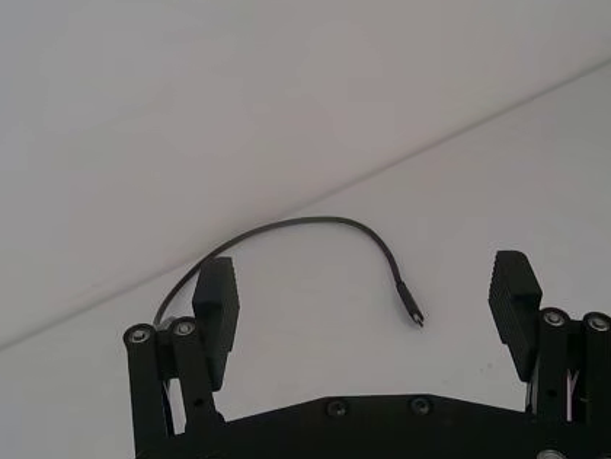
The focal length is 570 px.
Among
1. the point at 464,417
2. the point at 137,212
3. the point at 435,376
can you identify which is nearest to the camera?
the point at 464,417

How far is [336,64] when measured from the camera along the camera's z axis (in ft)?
1.59

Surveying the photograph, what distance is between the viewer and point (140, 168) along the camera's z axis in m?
0.43

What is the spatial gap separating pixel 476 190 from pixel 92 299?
0.32 metres

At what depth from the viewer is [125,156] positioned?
16.70 inches

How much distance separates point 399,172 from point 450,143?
0.230 feet

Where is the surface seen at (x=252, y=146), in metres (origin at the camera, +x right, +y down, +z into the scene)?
(-0.042, -0.067, 0.473)

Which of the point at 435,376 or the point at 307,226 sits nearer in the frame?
the point at 435,376

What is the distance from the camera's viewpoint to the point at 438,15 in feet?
1.71

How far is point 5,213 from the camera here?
15.67 inches

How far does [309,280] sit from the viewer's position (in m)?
0.44

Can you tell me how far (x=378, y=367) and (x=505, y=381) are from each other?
0.08 m

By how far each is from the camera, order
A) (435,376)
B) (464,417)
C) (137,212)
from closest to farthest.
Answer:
1. (464,417)
2. (435,376)
3. (137,212)

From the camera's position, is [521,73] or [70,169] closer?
[70,169]

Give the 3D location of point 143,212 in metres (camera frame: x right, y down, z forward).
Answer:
(-0.123, -0.013, 0.446)

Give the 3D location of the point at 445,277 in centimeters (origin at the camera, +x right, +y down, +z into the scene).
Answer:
(9.9, 3.4, 39.5)

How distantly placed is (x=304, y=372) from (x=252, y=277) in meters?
0.12

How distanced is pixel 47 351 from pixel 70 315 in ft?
0.11

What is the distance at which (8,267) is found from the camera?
0.41 metres

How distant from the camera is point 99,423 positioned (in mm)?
384

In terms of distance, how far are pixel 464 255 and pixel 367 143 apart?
16.9cm

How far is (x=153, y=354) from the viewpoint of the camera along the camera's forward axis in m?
0.14
